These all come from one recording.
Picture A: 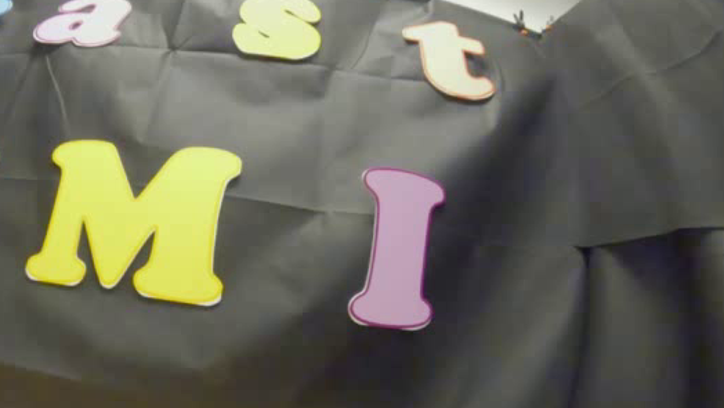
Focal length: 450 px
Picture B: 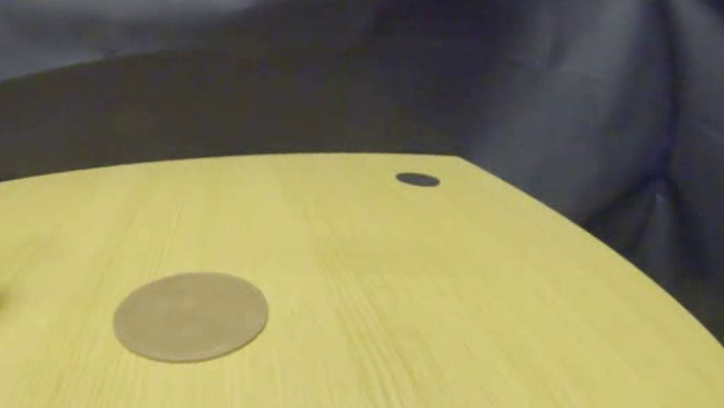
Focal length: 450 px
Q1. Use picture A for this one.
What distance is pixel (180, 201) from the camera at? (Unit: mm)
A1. 734

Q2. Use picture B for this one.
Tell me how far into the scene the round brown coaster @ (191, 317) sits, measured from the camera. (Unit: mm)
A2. 224

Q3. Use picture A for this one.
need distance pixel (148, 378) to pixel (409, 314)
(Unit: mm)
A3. 457

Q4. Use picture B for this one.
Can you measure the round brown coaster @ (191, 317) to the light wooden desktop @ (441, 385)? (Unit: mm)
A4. 142

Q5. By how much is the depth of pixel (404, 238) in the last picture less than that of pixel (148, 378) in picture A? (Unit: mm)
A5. 217

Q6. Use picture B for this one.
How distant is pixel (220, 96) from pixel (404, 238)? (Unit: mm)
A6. 364

